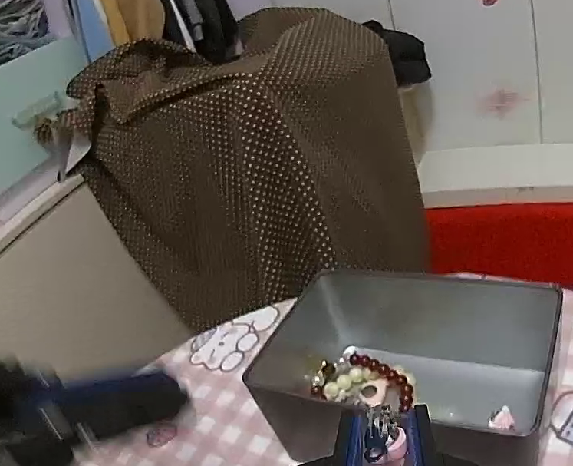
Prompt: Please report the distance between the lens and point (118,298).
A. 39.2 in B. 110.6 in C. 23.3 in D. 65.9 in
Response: A. 39.2 in

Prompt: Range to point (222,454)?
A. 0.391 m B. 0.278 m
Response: B. 0.278 m

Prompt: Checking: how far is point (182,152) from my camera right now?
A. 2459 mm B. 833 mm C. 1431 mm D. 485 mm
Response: B. 833 mm

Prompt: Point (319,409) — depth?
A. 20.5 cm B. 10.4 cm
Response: A. 20.5 cm

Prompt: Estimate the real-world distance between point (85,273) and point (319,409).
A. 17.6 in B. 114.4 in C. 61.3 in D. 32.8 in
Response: D. 32.8 in

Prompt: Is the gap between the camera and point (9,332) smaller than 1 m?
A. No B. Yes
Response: B. Yes

